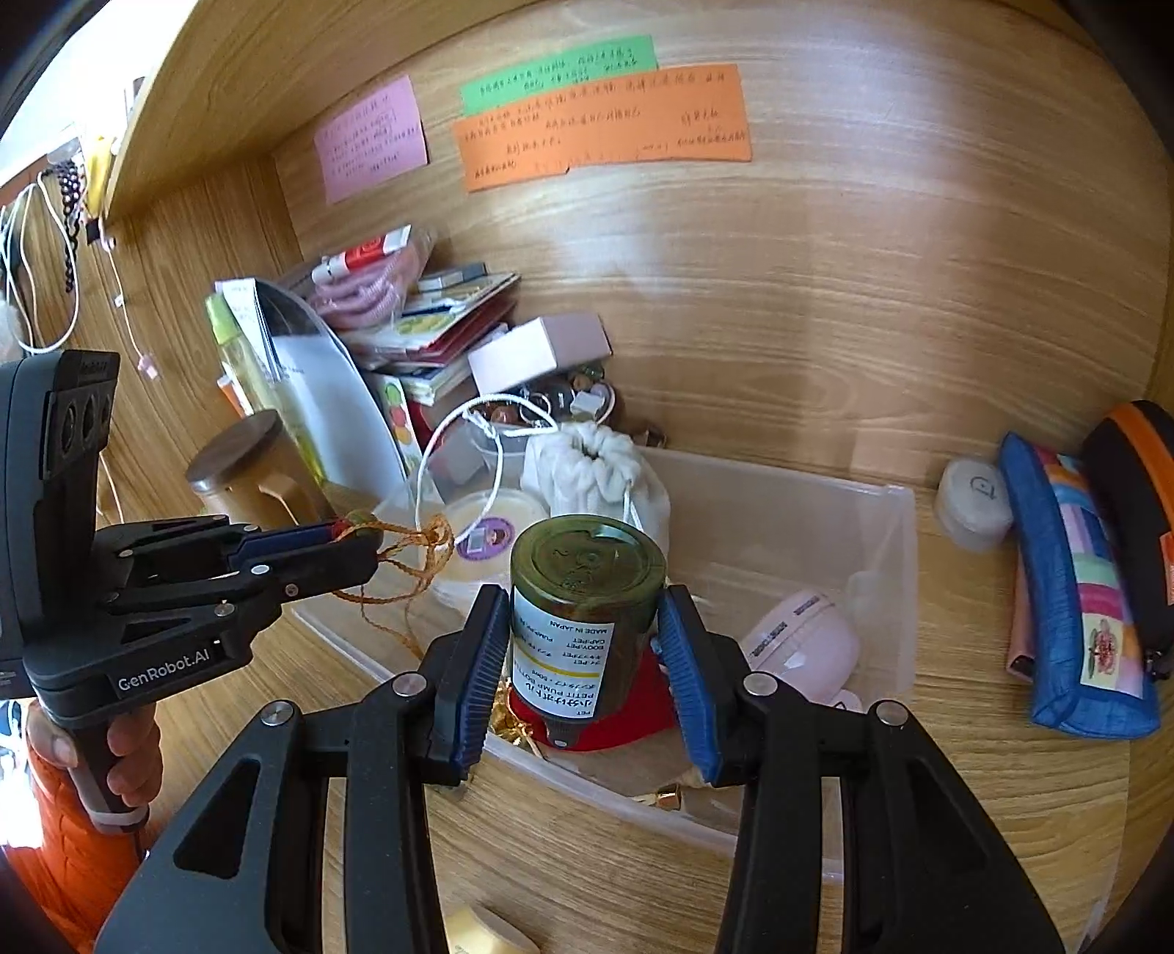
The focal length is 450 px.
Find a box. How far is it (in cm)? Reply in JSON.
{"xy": [556, 343], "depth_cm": 27.1}
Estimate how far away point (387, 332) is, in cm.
27.5
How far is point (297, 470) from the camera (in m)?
0.283
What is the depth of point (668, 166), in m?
0.222
